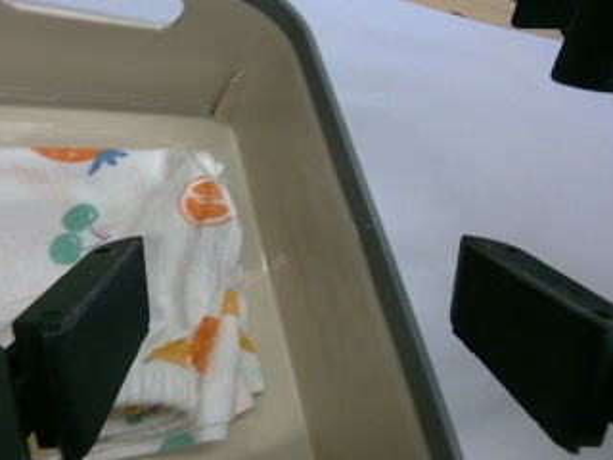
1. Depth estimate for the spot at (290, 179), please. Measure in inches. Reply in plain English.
The camera sees the spot at (290, 179) at a depth of 8.6 inches.
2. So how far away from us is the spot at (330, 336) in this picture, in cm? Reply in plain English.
Along the camera's viewing axis, the spot at (330, 336) is 19.8 centimeters out.
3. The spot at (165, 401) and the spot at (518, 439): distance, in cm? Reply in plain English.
In the real scene, the spot at (165, 401) and the spot at (518, 439) are separated by 24.6 centimeters, point to point.
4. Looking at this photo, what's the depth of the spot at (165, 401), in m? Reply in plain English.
The spot at (165, 401) lies at roughly 0.150 meters from the camera.
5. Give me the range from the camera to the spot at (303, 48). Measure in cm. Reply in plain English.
From the viewpoint of this photo, the spot at (303, 48) is 20.3 centimeters away.
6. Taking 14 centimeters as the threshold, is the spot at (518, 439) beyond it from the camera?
yes
